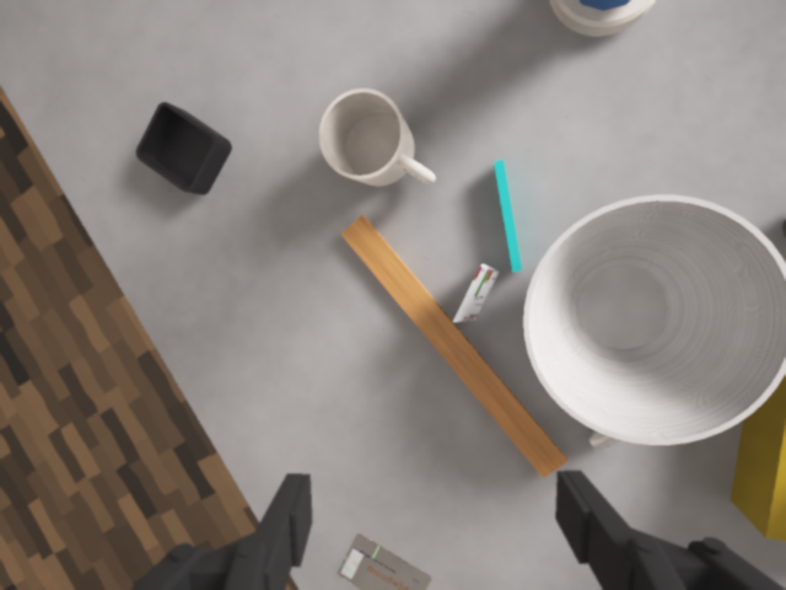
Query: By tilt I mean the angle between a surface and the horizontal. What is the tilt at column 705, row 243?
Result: 61°.
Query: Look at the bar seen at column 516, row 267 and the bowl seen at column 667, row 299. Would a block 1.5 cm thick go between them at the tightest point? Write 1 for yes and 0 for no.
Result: 1
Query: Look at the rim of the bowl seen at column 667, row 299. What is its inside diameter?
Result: 16.7 cm.
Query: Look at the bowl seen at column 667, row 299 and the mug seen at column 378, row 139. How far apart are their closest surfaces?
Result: 11.5 cm.
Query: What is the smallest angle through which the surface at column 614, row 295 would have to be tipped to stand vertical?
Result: 90°.
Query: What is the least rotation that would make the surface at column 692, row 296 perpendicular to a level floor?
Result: 39°.
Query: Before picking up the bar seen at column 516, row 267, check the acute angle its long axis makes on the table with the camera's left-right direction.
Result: 79°.
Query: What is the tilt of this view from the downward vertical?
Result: 13°.
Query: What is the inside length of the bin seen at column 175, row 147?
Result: 6.6 cm.
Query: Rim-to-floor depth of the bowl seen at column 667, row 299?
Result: 8.7 cm.
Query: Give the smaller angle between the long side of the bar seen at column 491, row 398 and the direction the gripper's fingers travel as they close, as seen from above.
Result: 50°.
